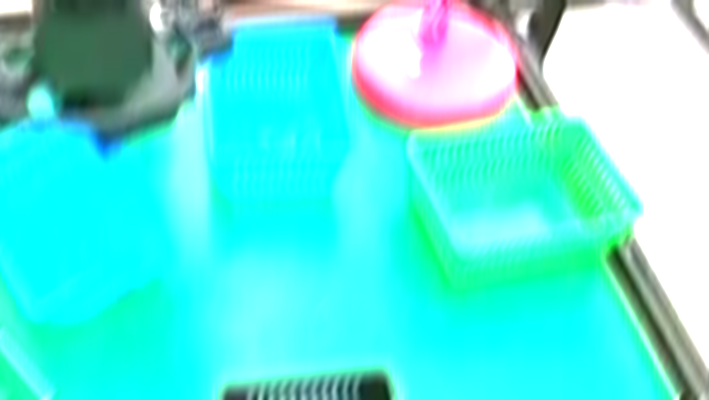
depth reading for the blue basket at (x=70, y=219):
23.3 in
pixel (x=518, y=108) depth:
29.3 in
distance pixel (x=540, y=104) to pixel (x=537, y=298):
7.9 in
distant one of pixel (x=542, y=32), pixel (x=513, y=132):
pixel (x=542, y=32)
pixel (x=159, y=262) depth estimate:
22.6 in
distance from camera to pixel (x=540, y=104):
28.9 in
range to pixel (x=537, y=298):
24.1 in
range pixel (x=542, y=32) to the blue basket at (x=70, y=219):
20.3 in
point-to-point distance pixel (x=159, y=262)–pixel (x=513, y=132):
11.7 in
